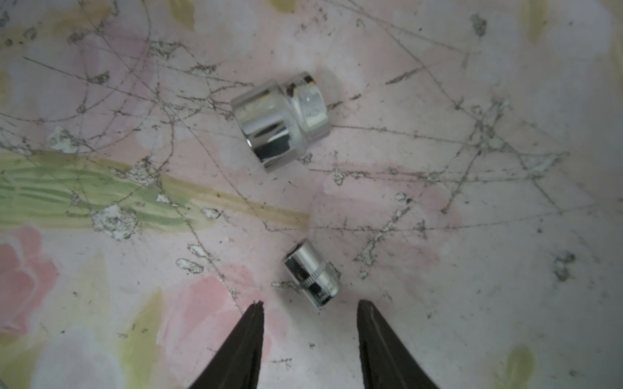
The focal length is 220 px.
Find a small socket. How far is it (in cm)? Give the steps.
Pixel: (312, 272)
Edges: (291, 251), (333, 297)
Size in pixels = √((333 - 291)² + (297 - 251)²) = 62 px
Physical size ≈ 2.7 cm
Distance from the camera = focal length · physical size / size in pixels = 220 · 2.7 / 62 = 9.6 cm
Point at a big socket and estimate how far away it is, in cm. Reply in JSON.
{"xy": [281, 119], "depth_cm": 8.1}
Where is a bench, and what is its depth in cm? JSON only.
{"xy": [471, 100], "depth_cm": 10.1}
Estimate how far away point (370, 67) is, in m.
0.10
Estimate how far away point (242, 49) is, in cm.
11.0
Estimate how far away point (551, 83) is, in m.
0.10
